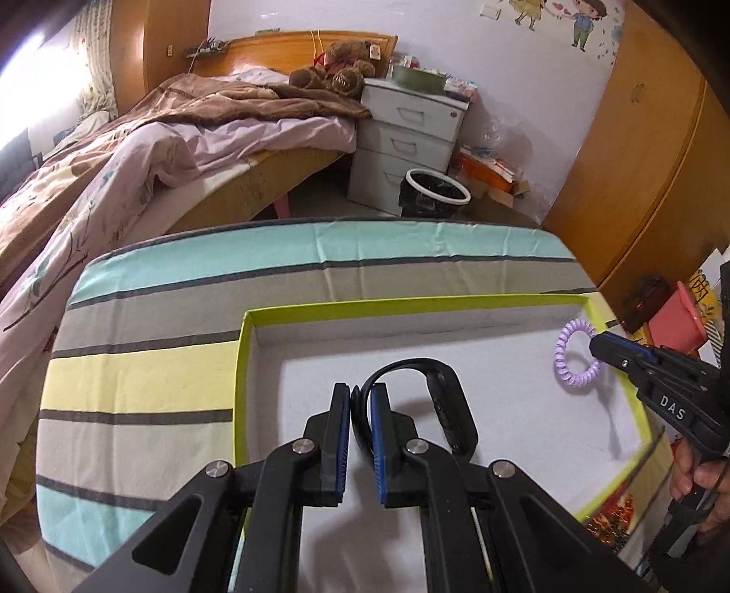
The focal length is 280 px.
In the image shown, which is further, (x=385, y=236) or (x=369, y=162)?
(x=369, y=162)

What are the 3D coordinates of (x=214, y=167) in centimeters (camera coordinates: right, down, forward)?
(-34.7, -35.7, 52.1)

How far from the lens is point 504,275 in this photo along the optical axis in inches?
9.53

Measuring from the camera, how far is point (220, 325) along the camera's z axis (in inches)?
6.64

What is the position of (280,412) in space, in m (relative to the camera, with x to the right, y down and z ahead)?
(-0.044, 0.051, 0.142)

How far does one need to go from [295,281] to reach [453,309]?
112 mm

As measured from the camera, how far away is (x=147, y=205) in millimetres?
403

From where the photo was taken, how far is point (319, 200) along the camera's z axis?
3.915 feet

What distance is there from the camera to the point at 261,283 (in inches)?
7.59

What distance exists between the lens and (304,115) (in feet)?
2.36

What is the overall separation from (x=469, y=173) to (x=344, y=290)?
1228mm

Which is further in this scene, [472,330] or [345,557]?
[472,330]

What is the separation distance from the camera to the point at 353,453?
5.24 inches

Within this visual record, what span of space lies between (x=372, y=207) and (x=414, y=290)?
111.6 cm

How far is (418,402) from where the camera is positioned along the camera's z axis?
0.16 m

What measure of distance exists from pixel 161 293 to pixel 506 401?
0.853ft

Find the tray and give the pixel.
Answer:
(641, 413)

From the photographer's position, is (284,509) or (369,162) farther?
(369,162)
